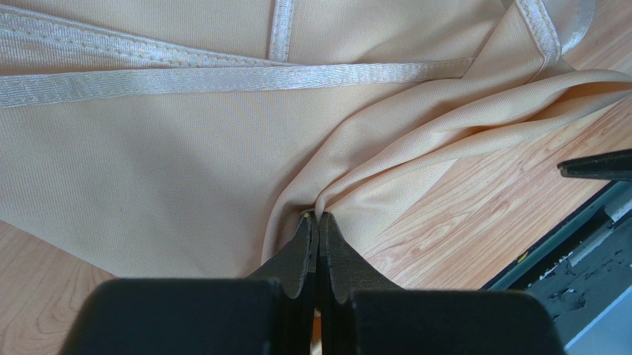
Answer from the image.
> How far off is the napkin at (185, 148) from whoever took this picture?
127 millimetres
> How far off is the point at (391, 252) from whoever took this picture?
190 millimetres
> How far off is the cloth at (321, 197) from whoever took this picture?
143 millimetres
